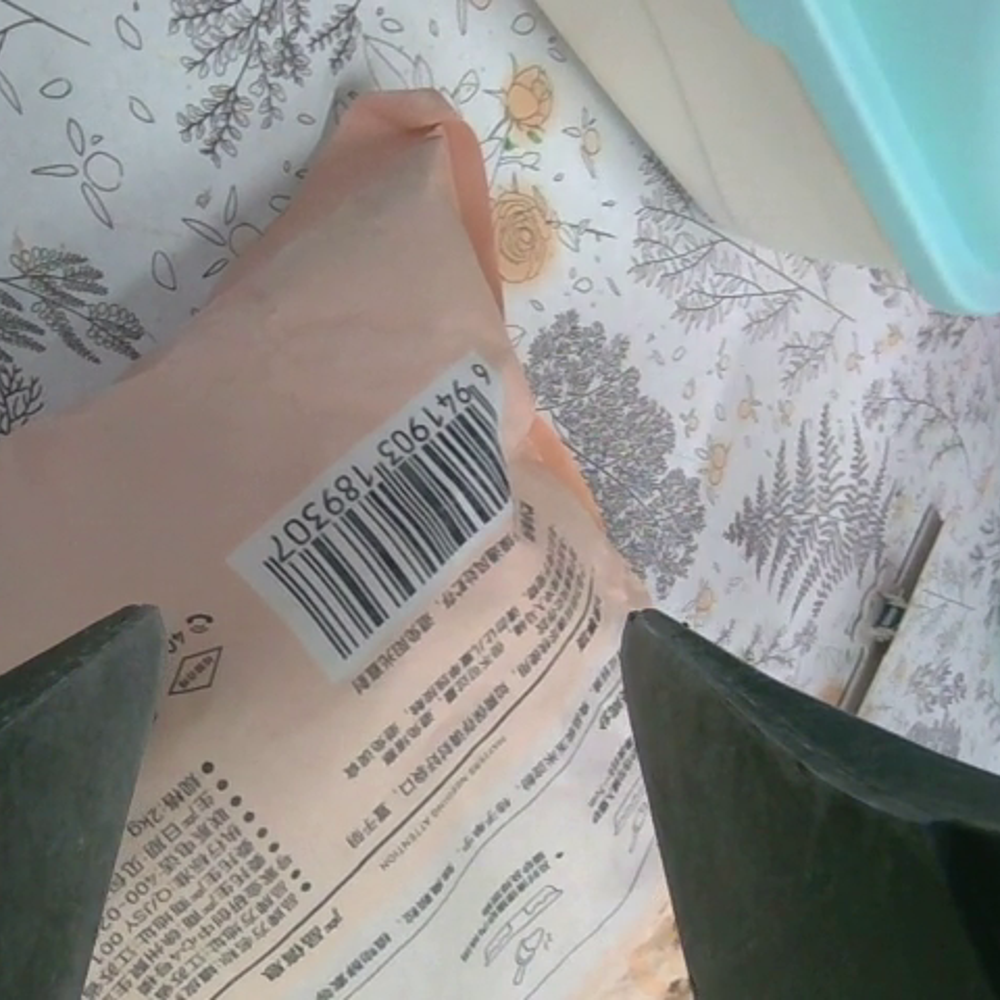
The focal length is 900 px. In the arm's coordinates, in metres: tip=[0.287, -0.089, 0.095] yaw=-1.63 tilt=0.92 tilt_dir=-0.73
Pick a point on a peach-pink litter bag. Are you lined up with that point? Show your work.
Peach-pink litter bag: pixel (313, 488)
Spot straight below the gripper: (316, 590)
Error right in the picture ≈ 0.004 m
Error up in the picture ≈ 0.018 m
Picture right, in the arm's axes = (cos(yaw), sin(yaw)) = (cos(-1.63), sin(-1.63)) = (-0.059, -0.998)
Picture up, in the arm's axes = (-sin(yaw), cos(yaw)) = (0.998, -0.059)
Move = error right × picture right + error up × picture up = 0.004 × (-0.059, -0.998) + 0.018 × (0.998, -0.059) = (0.018, -0.005) m
New position = tip + move = (0.287, -0.089) + (0.018, -0.005) = (0.305, -0.094) m
Distance to move = √(0.018² + (-0.005)²) = 0.019 m
Lined up (within 0.02 m)? 0.019 < 0.02, so yes
